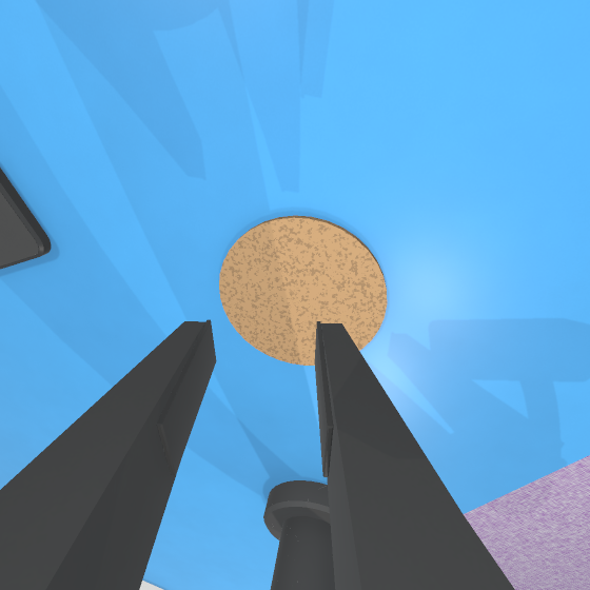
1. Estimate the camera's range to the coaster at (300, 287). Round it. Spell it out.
Seventeen centimetres
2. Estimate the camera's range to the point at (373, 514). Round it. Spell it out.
Four centimetres
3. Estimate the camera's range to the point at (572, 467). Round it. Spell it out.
One hundred four centimetres
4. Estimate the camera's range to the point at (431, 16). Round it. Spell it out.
Eleven centimetres
